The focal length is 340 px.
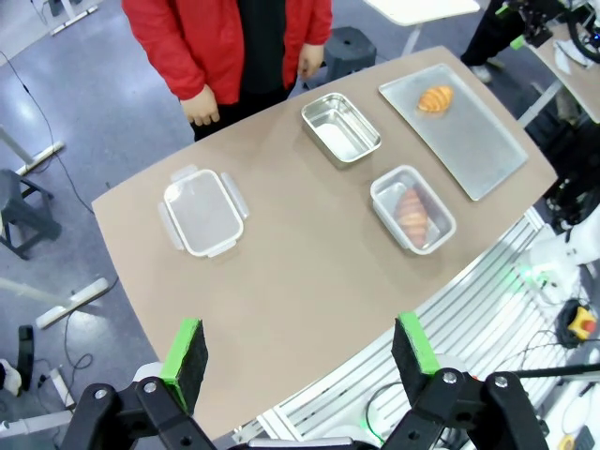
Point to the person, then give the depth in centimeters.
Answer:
[225, 37], 63.6 centimeters

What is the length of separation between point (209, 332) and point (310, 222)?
31.3cm

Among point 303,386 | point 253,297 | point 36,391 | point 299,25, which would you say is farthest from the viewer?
point 36,391

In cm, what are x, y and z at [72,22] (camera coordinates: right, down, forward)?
(-206.1, -188.0, 216.5)

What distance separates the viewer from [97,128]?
1.803m

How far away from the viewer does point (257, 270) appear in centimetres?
68.7

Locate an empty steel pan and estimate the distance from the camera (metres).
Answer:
[340,126], 0.828 metres

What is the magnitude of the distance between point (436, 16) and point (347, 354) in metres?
1.258

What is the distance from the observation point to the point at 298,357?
635mm

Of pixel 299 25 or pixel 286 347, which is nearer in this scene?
pixel 286 347

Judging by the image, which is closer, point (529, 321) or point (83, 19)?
point (529, 321)

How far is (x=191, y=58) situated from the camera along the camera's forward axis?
66.0 centimetres

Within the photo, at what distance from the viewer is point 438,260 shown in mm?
729

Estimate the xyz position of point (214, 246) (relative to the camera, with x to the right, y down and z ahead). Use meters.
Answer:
(-0.176, 0.033, 0.685)

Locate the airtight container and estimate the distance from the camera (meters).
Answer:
(412, 207), 0.727 meters

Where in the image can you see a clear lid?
(203, 211)

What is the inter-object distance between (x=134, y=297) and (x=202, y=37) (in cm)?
56.8

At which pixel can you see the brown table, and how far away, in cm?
[281, 281], 68.4 cm

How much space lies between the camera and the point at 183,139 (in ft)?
5.964

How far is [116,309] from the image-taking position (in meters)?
1.467

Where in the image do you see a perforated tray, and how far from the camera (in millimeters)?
(479, 155), 843 millimeters

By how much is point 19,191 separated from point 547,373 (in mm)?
2129

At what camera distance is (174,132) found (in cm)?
182.6
